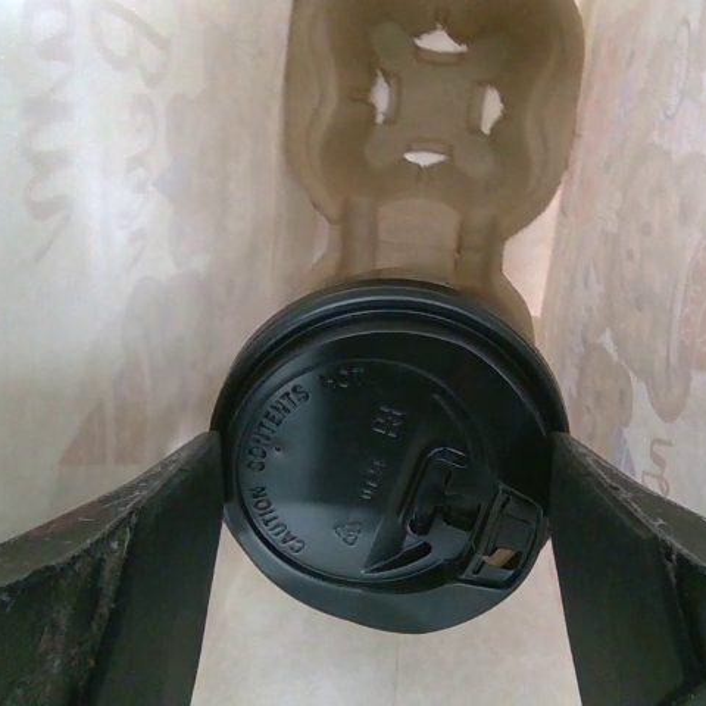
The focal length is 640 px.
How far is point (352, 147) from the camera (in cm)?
19.4
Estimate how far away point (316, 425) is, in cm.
13.7
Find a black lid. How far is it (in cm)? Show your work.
Location: (390, 412)
Edge pixels: (354, 621), (414, 283)
Apparent size = sqrt((414 - 354)^2 + (621 - 283)^2) = 343 px
Actual size ≈ 7.9 cm
Distance from the camera = focal length * actual size / apparent size = 640 * 7.9 / 343 = 14.7 cm
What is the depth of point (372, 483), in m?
0.139
